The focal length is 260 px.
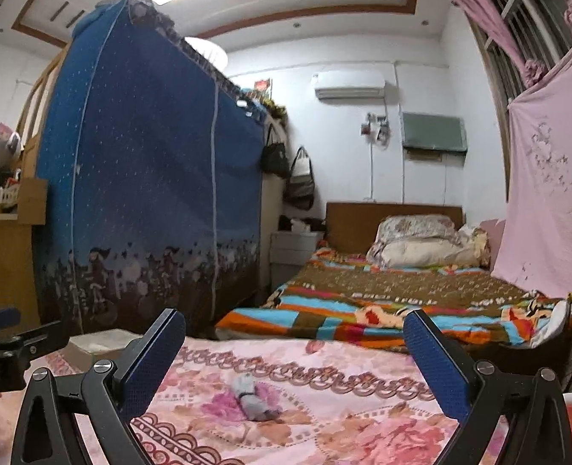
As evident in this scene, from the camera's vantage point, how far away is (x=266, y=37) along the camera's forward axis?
2704 mm

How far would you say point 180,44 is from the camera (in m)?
0.950

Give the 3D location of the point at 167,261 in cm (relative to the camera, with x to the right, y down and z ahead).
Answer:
(-48.8, 11.8, 99.7)

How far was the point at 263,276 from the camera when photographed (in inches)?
84.73

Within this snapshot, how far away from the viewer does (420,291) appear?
1.153m

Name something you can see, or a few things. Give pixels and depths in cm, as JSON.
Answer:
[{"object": "pink floral cloth", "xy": [336, 440], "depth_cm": 17.3}, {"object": "grey crumpled wad", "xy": [253, 400], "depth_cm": 21.1}]

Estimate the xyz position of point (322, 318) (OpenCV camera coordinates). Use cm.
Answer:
(9.8, 22.9, 66.6)

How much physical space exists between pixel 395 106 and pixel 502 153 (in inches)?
53.57

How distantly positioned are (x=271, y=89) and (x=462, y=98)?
218.7 centimetres

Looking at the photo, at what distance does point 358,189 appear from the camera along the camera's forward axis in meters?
2.562

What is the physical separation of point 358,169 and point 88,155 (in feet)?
7.858

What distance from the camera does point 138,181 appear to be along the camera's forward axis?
0.840 meters

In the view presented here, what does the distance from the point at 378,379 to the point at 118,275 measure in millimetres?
844

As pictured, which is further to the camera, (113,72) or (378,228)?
(378,228)

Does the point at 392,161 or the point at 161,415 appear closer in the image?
the point at 161,415

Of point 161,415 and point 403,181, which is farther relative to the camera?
point 403,181

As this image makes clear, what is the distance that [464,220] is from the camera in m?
2.165

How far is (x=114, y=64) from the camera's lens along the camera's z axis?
0.638m
